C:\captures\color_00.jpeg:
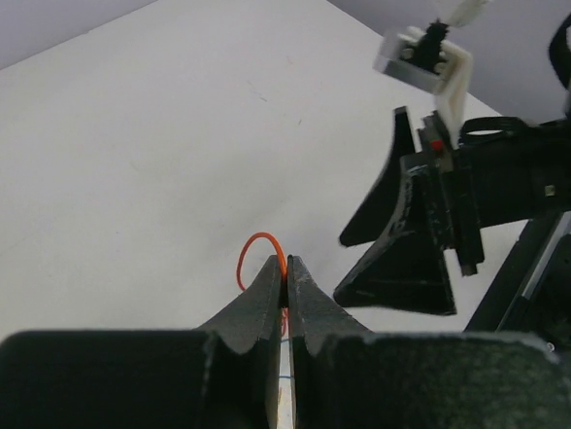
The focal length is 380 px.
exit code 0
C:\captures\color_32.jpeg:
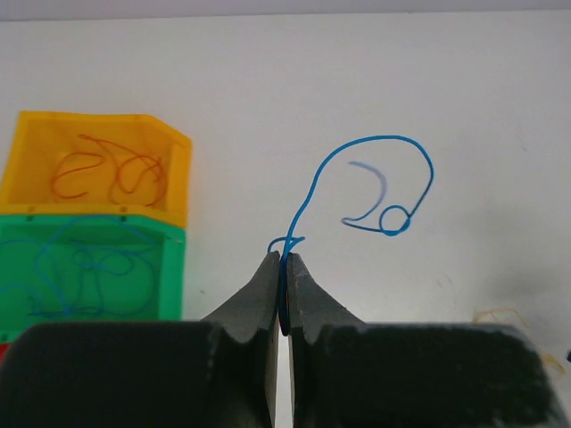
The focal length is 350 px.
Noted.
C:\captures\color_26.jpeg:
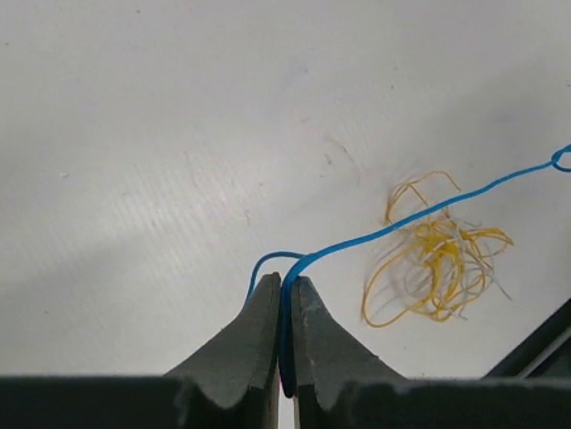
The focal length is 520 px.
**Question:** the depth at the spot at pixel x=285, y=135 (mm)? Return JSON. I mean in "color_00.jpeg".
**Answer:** {"estimate_mm": 550}

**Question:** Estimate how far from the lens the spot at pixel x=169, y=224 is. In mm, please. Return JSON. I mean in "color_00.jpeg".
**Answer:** {"estimate_mm": 455}

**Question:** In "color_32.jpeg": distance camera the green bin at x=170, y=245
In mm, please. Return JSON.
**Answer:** {"estimate_mm": 388}

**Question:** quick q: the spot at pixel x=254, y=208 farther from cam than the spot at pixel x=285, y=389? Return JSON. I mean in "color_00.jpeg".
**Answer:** {"estimate": true}

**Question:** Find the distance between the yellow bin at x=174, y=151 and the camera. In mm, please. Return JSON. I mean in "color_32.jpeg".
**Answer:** {"estimate_mm": 422}

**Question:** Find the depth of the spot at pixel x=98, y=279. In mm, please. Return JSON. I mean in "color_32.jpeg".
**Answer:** {"estimate_mm": 404}

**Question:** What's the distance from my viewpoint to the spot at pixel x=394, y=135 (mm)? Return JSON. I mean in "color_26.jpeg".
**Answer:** {"estimate_mm": 419}

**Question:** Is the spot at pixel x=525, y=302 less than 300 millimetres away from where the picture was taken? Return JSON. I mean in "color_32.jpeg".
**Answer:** {"estimate": false}

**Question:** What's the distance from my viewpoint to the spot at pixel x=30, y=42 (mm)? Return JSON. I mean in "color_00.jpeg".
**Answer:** {"estimate_mm": 547}

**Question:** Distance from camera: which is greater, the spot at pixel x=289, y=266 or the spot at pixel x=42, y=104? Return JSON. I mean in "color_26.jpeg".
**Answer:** {"estimate": "spot at pixel x=289, y=266"}

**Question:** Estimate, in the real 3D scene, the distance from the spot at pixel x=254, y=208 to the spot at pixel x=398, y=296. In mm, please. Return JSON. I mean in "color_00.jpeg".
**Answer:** {"estimate_mm": 270}

